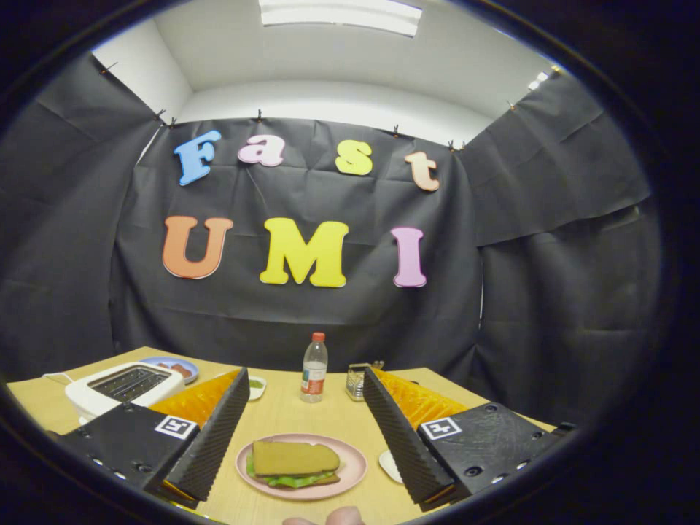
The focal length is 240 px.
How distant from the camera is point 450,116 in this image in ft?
4.57

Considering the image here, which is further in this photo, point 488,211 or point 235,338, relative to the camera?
point 488,211

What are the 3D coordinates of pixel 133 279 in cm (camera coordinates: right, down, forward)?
(-92.4, 8.2, 68.7)

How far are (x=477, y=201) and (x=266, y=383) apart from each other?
139.3 centimetres

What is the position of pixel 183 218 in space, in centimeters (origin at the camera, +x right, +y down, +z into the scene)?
(-74.7, -23.9, 85.5)

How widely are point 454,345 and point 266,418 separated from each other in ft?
3.11

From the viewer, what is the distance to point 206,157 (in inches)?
36.09

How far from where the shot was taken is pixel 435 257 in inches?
44.14

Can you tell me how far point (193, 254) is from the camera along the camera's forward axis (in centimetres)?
85.1

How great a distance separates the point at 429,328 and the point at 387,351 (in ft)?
0.78

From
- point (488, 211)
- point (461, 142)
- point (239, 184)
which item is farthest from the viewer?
point (461, 142)

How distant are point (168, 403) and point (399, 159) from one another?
4.634ft

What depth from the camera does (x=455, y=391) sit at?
1.904 feet

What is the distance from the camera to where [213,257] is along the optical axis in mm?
878

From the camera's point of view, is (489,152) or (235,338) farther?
(489,152)

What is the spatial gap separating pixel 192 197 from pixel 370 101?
135.2 centimetres

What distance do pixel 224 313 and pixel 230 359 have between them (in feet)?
0.76

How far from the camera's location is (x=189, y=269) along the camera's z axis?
0.83 metres

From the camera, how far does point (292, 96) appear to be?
1.11 metres

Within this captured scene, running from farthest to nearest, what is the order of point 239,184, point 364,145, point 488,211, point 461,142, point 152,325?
point 461,142 → point 364,145 → point 488,211 → point 239,184 → point 152,325

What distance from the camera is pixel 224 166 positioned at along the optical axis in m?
0.95

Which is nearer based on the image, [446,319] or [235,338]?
[235,338]

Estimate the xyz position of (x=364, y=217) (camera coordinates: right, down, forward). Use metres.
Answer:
(0.074, -0.243, 1.096)
